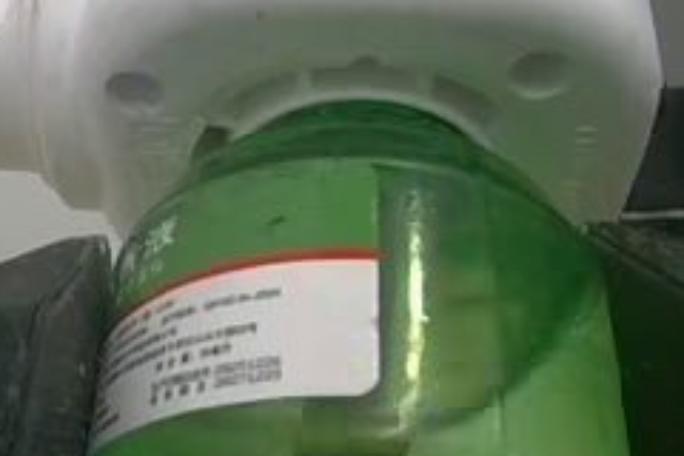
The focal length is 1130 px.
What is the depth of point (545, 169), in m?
0.10
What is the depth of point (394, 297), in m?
0.07
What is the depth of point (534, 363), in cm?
7.3
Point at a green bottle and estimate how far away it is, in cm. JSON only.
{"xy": [360, 451], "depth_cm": 6.7}
